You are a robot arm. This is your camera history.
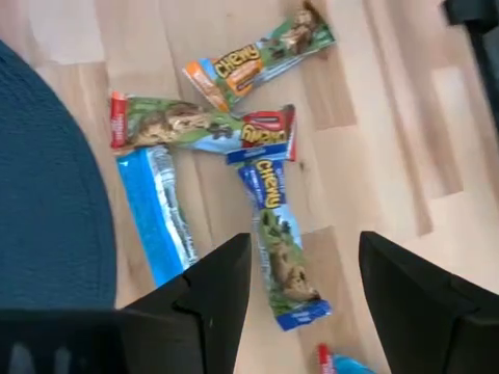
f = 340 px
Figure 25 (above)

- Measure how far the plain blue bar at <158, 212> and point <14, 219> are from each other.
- Approximately 3.4 inches
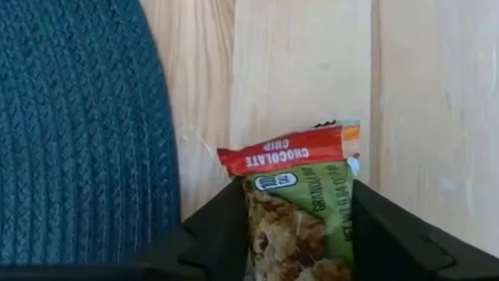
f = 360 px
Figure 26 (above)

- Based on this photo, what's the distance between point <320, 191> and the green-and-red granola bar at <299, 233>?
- Approximately 0.5 inches
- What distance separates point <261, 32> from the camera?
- Approximately 4.5 inches
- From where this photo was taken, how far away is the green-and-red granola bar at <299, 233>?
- Approximately 3.7 inches
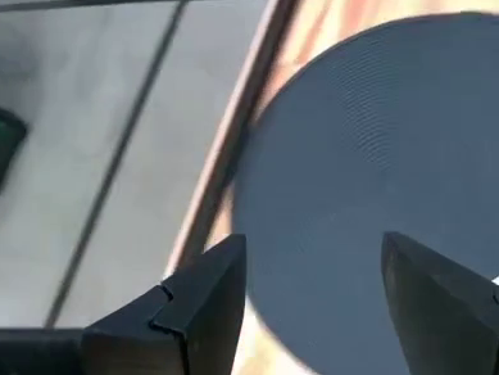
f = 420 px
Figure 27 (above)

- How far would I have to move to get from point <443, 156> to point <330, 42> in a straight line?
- Approximately 7.9 inches
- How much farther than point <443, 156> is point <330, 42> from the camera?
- Approximately 4.5 inches
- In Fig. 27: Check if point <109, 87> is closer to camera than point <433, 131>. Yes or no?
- No
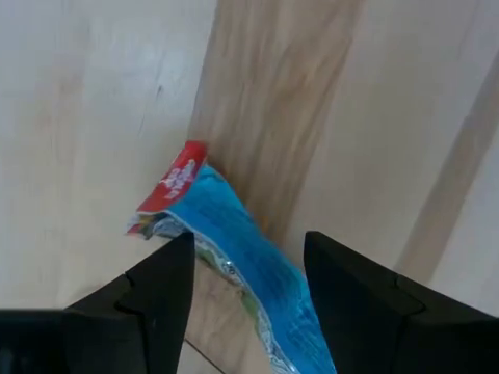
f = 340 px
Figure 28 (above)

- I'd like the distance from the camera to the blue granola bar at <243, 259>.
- Approximately 4.6 inches
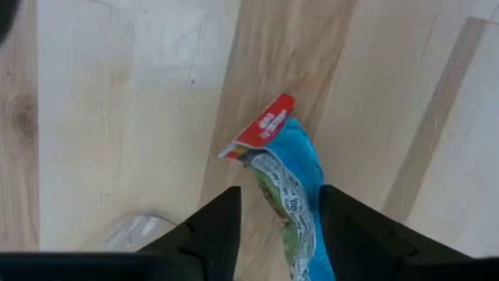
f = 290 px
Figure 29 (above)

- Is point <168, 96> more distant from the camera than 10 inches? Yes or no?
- No
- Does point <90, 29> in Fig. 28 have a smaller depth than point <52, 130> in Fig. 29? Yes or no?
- Yes
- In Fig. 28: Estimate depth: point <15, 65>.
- Approximately 4.8 inches
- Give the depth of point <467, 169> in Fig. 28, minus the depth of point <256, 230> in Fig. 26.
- 1.1 inches
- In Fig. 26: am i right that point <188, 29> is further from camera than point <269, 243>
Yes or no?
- Yes
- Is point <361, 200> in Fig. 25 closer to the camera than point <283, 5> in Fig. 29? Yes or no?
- No
